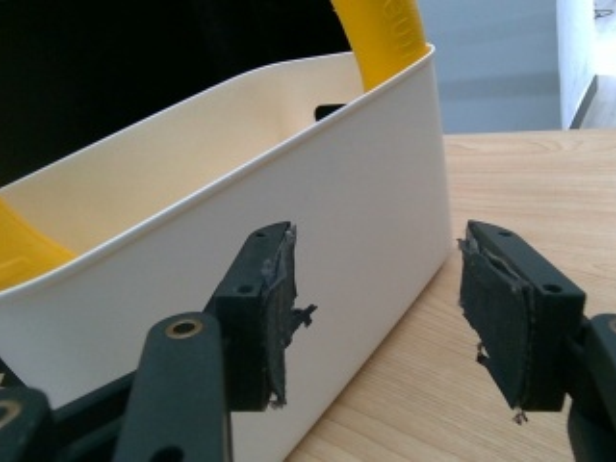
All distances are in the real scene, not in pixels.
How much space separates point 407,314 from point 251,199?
153 millimetres

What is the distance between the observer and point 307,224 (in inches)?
7.25

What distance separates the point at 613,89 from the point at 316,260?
7.837ft

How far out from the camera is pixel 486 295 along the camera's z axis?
0.087 metres

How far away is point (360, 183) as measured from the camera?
0.204 m

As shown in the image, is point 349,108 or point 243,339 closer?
point 243,339

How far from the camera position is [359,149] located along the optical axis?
0.649 ft

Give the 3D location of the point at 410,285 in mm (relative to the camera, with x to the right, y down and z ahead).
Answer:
(65, 34, 257)

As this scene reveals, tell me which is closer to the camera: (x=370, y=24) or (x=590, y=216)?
(x=370, y=24)

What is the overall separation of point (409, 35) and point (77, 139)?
47.95 inches

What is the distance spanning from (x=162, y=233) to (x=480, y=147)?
0.394m

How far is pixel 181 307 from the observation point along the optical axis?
152mm

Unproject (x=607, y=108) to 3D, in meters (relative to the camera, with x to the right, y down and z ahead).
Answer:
(1.354, -0.554, 1.770)

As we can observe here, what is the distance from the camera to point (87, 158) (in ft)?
0.915

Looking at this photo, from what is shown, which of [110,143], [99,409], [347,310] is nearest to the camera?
[99,409]

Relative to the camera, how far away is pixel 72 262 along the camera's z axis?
0.425 feet

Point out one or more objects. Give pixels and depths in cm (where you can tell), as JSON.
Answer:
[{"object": "ring", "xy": [389, 31]}, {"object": "bin wall", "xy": [322, 220], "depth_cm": 19.1}]

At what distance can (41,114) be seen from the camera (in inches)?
45.23
